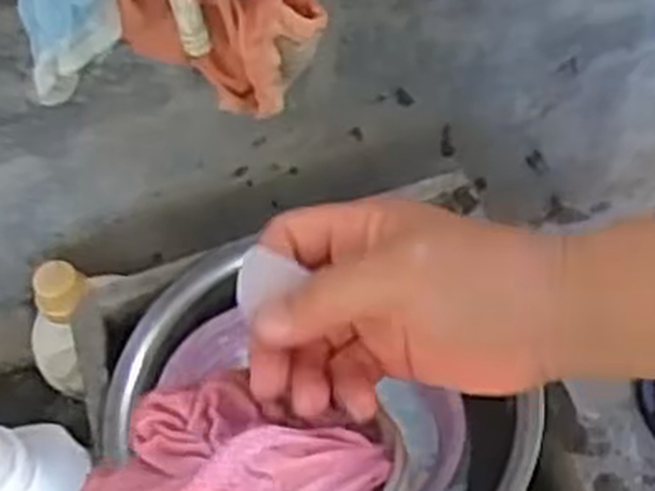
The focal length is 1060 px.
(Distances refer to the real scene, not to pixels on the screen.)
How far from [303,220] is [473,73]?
85.3cm

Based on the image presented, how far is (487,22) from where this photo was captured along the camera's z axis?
1157mm

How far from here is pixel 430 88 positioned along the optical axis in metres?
1.243

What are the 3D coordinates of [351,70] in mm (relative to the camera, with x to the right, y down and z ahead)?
(28, -194, 1177)

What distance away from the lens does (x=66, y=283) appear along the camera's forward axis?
48.80 inches

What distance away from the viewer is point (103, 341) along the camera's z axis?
3.617 ft

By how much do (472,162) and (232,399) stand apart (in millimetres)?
989

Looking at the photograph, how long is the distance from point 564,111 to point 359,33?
13.30 inches

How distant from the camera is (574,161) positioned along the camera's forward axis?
1432 mm

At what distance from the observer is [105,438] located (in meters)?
1.025

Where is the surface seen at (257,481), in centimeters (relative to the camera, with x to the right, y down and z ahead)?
(-2.6, 8.8, 39.4)

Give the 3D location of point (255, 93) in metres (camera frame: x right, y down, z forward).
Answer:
(-0.042, -0.091, 0.644)

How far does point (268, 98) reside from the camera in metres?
0.655

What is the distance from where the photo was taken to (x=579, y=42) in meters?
1.226

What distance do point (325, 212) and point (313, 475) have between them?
10.4 centimetres

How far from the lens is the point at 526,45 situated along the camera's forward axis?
3.957 ft
